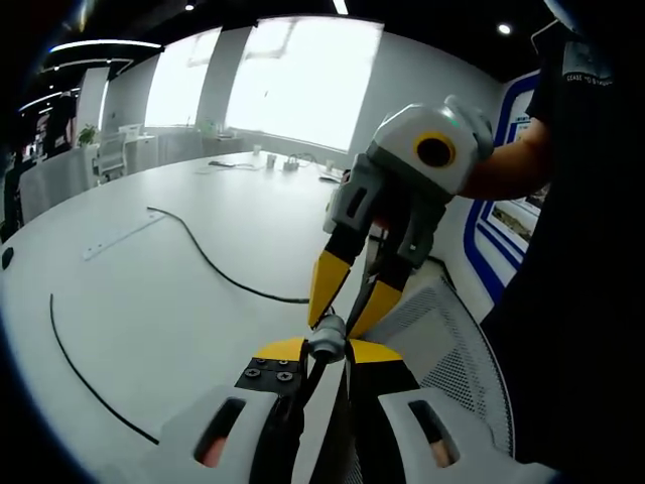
What depth would a depth sensor at the camera report for pixel x=504, y=206? Answer in centimetres. Leave out the unit. -> 134.6
the depth at pixel x=306, y=172? Answer in centimetres. Leave out the unit. -> 144.0
Would pixel x=441, y=170 be more than 30cm from the camera in this shot? Return a boolean. -> False
